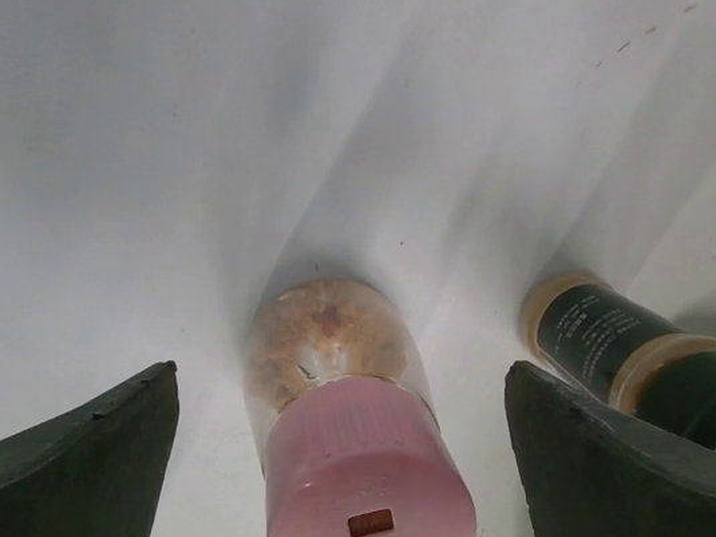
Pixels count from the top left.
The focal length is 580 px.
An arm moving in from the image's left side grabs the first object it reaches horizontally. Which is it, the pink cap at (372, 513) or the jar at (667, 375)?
the pink cap
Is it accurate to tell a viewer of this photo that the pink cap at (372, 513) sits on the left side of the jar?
yes
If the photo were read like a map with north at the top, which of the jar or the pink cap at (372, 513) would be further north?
the jar
